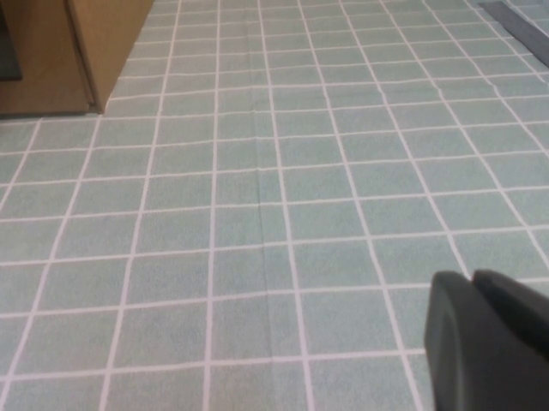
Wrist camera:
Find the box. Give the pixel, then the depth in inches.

(95, 44), 16 inches

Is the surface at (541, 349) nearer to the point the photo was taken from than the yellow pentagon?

I don't see any yellow pentagon in this image.

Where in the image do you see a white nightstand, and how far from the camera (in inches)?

I can't spot any white nightstand.

